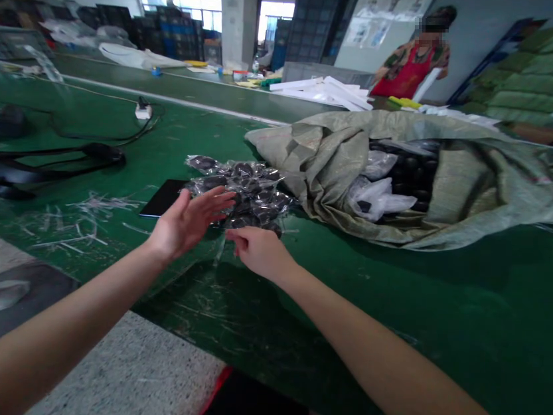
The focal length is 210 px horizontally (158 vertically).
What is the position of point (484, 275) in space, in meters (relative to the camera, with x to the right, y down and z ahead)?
(0.433, 0.186, 0.470)

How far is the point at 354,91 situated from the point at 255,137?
3.256ft

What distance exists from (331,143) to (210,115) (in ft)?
2.525

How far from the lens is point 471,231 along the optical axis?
419 millimetres

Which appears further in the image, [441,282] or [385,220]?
[385,220]

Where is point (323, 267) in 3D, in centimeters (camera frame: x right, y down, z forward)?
(8.6, 15.0, 40.3)

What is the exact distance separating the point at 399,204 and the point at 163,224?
0.476m

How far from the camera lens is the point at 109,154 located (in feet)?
1.675

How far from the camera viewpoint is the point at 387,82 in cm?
192.1

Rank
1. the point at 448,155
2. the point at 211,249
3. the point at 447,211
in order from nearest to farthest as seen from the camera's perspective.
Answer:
the point at 211,249 → the point at 447,211 → the point at 448,155

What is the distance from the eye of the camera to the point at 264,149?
25.54 inches

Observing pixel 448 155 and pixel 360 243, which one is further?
pixel 448 155

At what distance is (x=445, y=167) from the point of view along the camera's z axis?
1.781ft

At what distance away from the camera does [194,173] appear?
60.9cm

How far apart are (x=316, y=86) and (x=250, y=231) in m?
1.531

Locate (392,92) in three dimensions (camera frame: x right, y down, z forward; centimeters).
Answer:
(106.4, -140.3, 190.8)

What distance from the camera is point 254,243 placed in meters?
0.302

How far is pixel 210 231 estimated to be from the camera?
0.419 m

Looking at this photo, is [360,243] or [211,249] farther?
[360,243]

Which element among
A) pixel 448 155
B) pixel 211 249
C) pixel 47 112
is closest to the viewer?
pixel 211 249

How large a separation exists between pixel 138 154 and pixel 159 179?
0.189 meters

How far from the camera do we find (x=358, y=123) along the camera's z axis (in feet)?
2.209

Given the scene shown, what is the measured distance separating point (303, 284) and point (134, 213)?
0.395 metres
